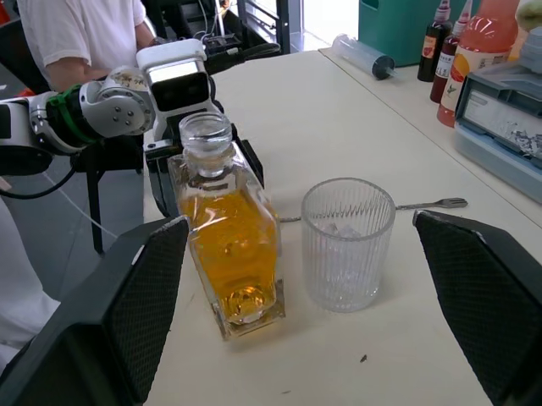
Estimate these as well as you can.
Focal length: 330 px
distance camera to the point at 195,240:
19.7 centimetres
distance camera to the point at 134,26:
120.7 centimetres
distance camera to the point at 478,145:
40.0 centimetres
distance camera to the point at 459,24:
47.5 centimetres
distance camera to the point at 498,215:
35.2 centimetres
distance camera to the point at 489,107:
38.7 centimetres
